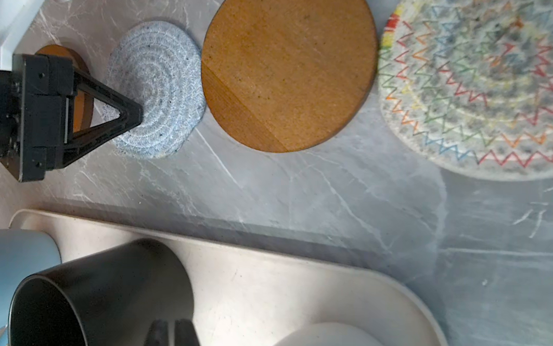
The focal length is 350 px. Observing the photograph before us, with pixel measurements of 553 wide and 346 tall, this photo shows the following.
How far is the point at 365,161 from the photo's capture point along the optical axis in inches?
8.64

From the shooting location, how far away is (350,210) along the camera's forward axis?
0.734 ft

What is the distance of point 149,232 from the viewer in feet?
0.844

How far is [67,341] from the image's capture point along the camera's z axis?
227 mm

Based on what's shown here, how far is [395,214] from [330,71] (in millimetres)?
81

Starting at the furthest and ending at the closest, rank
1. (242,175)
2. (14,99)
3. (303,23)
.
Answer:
(242,175) > (303,23) > (14,99)

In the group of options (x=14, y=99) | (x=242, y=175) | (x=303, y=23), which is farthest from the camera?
(x=242, y=175)

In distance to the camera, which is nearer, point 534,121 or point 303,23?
point 534,121

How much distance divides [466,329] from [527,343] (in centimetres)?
2.1

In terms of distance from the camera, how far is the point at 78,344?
0.232m

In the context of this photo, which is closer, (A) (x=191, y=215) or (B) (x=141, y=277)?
(B) (x=141, y=277)

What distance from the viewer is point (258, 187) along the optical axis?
0.789 feet

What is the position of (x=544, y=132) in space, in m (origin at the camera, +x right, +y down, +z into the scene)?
(0.110, -0.018, 0.190)

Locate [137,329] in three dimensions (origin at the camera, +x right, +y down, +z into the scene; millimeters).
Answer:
(-83, 87, 201)

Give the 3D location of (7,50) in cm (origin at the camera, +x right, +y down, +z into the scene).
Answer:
(-15.1, -6.4, 16.1)

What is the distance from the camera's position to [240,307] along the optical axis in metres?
0.247

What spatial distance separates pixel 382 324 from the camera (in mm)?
218

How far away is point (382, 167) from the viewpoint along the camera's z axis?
0.713 ft

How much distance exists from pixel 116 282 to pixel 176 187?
0.081m

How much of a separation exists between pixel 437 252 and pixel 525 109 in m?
0.074

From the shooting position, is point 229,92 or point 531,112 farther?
point 229,92

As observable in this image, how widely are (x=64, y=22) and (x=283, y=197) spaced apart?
0.873 ft

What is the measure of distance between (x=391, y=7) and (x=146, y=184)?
0.201 meters
